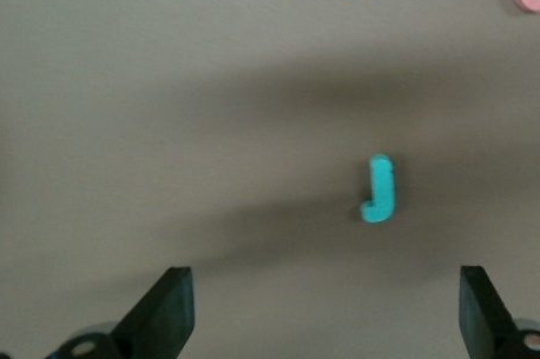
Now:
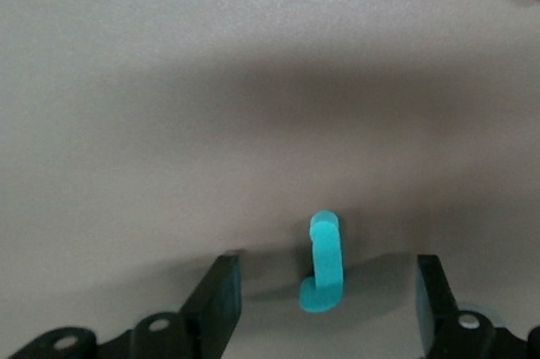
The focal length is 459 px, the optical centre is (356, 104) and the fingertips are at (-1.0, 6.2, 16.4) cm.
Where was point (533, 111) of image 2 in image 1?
[522, 87]
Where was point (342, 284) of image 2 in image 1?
[393, 203]
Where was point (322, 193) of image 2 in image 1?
[377, 142]
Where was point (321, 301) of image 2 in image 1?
[378, 215]
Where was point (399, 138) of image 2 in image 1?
[430, 105]
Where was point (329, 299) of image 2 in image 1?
[384, 213]
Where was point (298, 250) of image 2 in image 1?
[359, 182]
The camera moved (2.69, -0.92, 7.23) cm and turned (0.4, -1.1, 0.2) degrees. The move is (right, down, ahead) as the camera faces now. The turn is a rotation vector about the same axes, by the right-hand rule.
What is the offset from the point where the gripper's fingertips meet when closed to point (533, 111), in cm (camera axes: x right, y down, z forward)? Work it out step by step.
Match in image 1: (522, 87)
Lens distortion: small
Corrected for the turn = (522, 87) rotated by (-0.4, 1.1, -0.2) degrees = (532, 89)
Parallax in y = 89 - 111 = -22 px
Pixels from centre = 89 - 104 = -15 px
Depth = (focal length * move down - pixels from centre * move ahead) / parallax = (459 * (-0.92) - (-15) * 7.23) / (-22) = (-422.28 - (-108.45)) / (-22) = -313.83 / (-22) = 14.3 cm
Right of the camera = (x - centre x) * depth / focal length = (533 - 356) * 14.3 / 459 = 5.5 cm
Down from the camera = (y - centre y) * depth / focal length = (111 - 104) * 14.3 / 459 = 0.2 cm
From the fingertips = (right, down, depth) - fingertips = (5.5, 0.2, 14.3) - (-1.0, 6.2, 16.4) = (6.5, -6.0, -2.1) cm
If I closed now, would that point be between the fingertips? no
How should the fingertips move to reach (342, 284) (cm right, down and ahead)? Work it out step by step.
Match in image 1: (393, 203)
Lens distortion: small
Corrected for the turn = (393, 203) rotated by (-0.4, 1.1, -0.2) degrees = (402, 206)
Parallax in y = 206 - 284 = -78 px
Pixels from centre = 206 - 104 = 102 px
Depth = (focal length * move down - pixels from centre * move ahead) / parallax = (459 * (-0.92) - 102 * 7.23) / (-78) = (-422.28 - 737.46) / (-78) = -1159.74 / (-78) = 14.9 cm
Right of the camera = (x - centre x) * depth / focal length = (342 - 356) * 14.9 / 459 = -0.5 cm
Down from the camera = (y - centre y) * depth / focal length = (284 - 104) * 14.9 / 459 = 5.8 cm
From the fingertips = (right, down, depth) - fingertips = (-0.5, 5.8, 14.9) - (-1.0, 6.2, 16.4) = (0.5, -0.4, -1.5) cm
If I closed now, would that point be between the fingertips? yes
